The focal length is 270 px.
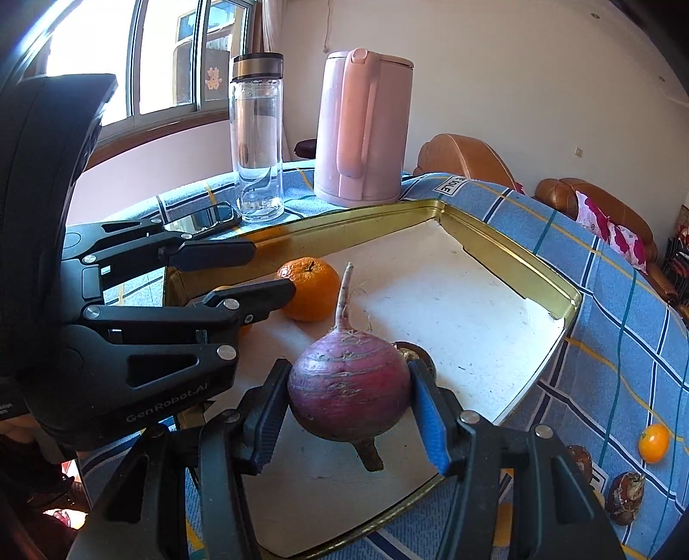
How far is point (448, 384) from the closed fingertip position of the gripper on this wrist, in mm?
70

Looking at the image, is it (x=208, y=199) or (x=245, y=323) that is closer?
(x=245, y=323)

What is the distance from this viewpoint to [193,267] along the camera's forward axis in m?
0.135

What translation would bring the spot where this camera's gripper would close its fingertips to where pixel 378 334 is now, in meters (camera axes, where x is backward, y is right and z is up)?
(-0.053, 0.020, 0.010)

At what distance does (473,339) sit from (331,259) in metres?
0.141

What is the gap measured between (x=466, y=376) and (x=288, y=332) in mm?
124

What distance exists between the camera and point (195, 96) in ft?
3.465

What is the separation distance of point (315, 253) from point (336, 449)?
167mm

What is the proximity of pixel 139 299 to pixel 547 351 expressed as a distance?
14.20 inches

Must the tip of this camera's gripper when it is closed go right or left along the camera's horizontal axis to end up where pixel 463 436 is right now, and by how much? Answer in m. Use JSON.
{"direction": "right", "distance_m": 0.034}

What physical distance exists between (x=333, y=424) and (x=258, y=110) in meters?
0.310

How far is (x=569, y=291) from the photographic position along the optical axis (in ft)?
0.563

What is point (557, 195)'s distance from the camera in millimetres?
1650

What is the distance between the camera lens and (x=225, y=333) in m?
0.099

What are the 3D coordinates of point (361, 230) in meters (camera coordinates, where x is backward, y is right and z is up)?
(-0.251, 0.013, 0.064)

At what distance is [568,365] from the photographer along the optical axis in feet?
0.548

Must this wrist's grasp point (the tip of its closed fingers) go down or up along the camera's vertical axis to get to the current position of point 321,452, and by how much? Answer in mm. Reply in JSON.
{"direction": "down", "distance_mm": 42}

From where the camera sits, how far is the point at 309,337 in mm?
175

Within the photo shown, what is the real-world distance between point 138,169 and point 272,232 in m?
1.275

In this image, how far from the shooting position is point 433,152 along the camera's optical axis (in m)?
1.384

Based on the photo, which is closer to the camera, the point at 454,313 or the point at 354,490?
the point at 354,490

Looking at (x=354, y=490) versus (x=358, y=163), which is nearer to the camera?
(x=354, y=490)

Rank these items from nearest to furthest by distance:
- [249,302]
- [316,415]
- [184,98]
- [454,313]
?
[316,415] < [249,302] < [454,313] < [184,98]

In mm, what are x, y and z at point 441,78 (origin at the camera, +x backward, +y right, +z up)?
(-1560, 788, 1840)

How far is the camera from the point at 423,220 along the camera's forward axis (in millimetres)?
289

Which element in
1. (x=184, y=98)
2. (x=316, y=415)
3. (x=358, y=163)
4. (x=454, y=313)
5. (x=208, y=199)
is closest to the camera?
(x=316, y=415)

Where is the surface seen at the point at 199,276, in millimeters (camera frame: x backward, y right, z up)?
(-181, -115, 15)
